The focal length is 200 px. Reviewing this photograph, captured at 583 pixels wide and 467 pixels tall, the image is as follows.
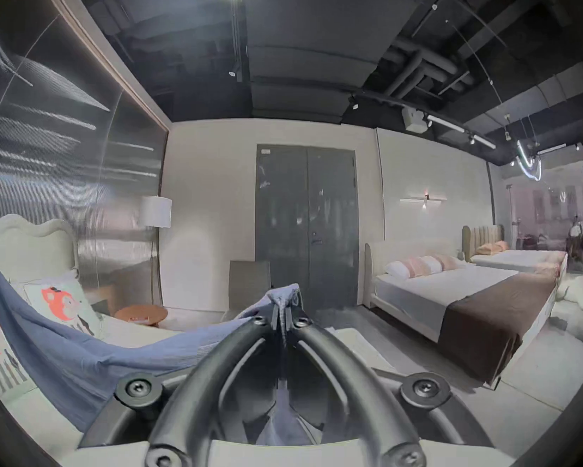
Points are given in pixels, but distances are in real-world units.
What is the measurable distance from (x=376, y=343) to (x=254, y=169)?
8.356 feet

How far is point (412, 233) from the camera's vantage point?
2886mm

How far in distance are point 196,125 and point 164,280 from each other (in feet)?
7.514

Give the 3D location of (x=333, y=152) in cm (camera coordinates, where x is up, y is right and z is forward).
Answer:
(118.0, 62.5, 273.6)

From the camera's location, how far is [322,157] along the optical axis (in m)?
2.714

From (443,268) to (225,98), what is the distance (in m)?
4.104

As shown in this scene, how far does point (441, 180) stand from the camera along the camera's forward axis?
9.748ft

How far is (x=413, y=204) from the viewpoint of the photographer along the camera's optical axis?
2.885 metres

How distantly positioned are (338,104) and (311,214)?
1.562 meters

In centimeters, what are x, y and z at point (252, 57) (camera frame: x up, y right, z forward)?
(170.5, -37.2, 142.3)

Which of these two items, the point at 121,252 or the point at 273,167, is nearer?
the point at 121,252

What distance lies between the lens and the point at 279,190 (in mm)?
2645

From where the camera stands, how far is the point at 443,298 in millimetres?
1386

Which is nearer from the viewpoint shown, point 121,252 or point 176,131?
point 121,252

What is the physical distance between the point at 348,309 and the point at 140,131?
141.75 inches

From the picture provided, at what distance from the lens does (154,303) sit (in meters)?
2.152

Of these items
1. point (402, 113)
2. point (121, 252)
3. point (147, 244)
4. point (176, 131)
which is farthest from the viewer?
point (402, 113)

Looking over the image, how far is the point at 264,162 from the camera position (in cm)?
261.6

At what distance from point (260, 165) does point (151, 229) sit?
1.716m

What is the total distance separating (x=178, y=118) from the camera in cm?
246.2

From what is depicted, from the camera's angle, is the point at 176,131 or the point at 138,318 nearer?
the point at 138,318

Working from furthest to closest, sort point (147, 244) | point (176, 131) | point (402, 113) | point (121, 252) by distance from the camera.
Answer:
point (402, 113), point (176, 131), point (147, 244), point (121, 252)

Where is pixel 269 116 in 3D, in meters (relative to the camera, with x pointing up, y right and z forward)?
(1.683, -0.307, 2.566)
